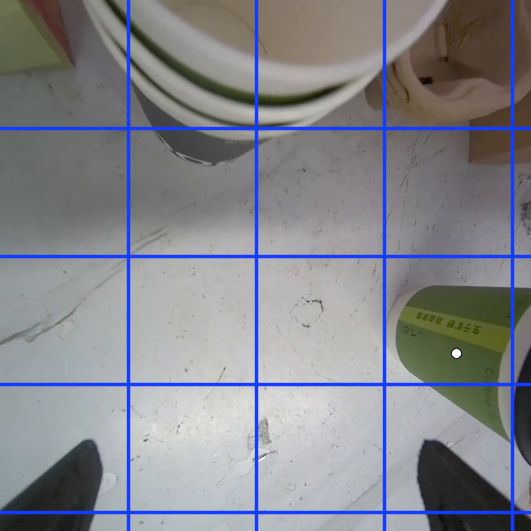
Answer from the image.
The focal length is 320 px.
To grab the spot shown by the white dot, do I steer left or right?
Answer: Right.
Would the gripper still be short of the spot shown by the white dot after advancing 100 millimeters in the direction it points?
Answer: Nope.
